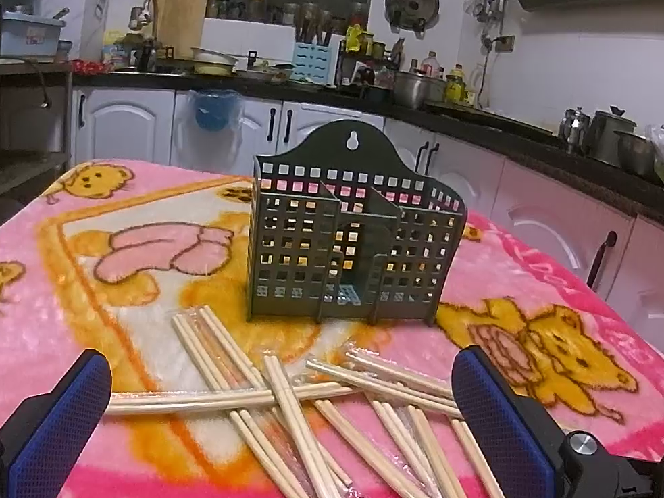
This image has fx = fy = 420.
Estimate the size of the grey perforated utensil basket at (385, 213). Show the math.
True span ≈ 17.4 cm
Edges: (354, 318), (362, 122)
Span in pixels = √((362 − 354)² + (318 − 122)²) = 196 px
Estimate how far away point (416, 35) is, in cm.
190.4
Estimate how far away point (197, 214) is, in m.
0.558
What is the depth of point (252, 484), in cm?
18.8
